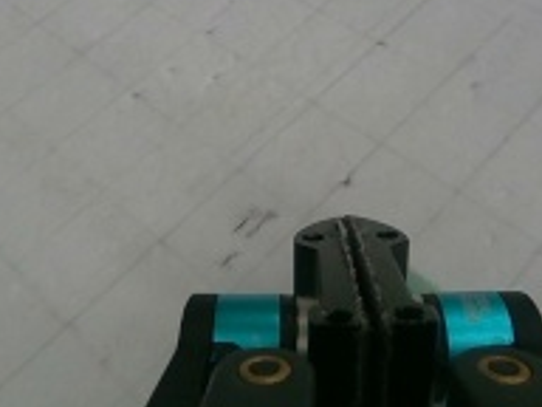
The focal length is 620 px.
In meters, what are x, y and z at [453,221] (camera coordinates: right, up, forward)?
(0.036, -0.004, 0.120)

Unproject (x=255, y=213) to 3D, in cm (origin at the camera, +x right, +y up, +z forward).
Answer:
(-0.3, -0.2, 12.7)

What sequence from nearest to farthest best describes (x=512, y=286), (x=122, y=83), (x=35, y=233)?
(x=512, y=286)
(x=35, y=233)
(x=122, y=83)

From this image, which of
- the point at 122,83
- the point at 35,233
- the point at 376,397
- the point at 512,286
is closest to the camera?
the point at 376,397

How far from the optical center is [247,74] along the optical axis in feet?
0.489

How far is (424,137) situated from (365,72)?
23mm

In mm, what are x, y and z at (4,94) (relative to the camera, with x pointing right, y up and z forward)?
(-67, 27, 156)

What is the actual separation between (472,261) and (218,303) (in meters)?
0.054

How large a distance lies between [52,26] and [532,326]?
0.144 metres

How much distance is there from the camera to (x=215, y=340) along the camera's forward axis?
8.0 centimetres

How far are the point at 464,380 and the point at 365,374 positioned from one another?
0.55 inches

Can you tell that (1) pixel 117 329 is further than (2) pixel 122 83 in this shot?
No

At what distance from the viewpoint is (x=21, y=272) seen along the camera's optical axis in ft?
0.416

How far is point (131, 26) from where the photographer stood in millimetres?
164

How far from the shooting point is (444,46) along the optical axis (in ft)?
0.479

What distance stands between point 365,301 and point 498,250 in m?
0.045

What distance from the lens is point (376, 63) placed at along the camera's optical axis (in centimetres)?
14.6

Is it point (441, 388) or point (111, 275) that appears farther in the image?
point (111, 275)

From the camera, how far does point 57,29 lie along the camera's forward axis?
0.167 m

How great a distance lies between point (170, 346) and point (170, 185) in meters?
0.037

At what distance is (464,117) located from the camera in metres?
0.134

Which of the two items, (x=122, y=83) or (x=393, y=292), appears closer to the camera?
(x=393, y=292)

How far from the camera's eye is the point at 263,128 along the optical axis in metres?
0.139
